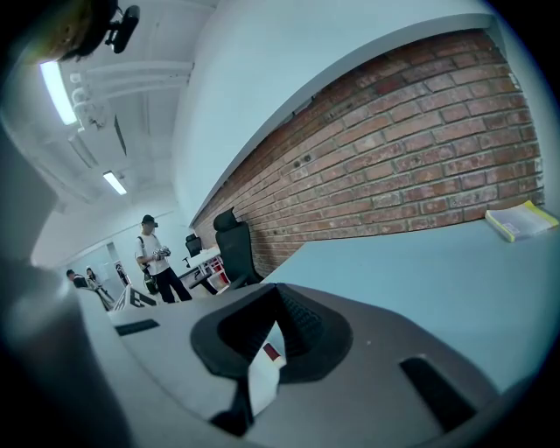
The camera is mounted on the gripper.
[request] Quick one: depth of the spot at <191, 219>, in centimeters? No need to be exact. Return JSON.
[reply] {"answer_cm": 267}
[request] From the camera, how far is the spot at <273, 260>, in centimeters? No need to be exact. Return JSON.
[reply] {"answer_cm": 114}
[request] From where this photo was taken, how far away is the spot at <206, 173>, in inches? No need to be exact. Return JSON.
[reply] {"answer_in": 46}
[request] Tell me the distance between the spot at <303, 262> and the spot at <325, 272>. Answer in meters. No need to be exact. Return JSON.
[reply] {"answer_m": 0.15}
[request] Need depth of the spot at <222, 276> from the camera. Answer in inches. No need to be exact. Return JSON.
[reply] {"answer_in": 90}
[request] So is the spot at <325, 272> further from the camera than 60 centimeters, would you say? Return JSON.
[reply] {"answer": false}
